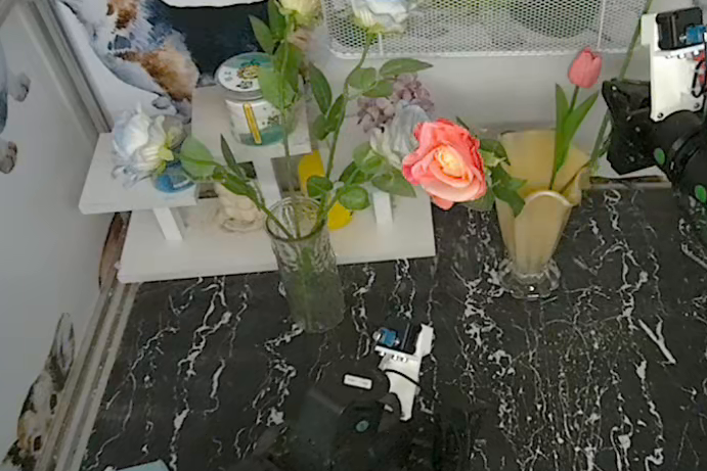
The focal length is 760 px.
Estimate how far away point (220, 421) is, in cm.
97.9
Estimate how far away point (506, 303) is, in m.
1.100
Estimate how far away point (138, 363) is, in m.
1.043
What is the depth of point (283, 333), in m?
1.069
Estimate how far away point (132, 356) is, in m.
1.048
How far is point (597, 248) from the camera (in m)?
1.167
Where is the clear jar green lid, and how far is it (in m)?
(250, 114), 0.933 m
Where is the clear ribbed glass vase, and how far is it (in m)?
(315, 294), 1.011 m
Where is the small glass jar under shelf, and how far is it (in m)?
(231, 213), 1.174 m
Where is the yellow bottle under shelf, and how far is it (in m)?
(339, 218), 1.154 m
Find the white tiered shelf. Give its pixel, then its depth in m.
(245, 184), 0.890 m
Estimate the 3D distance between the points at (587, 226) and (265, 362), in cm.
52.5
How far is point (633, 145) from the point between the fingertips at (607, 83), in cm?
10.4
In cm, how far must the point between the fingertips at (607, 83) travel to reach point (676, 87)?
10.9
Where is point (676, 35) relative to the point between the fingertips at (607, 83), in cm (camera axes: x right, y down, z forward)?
3.3, -1.0, -13.2
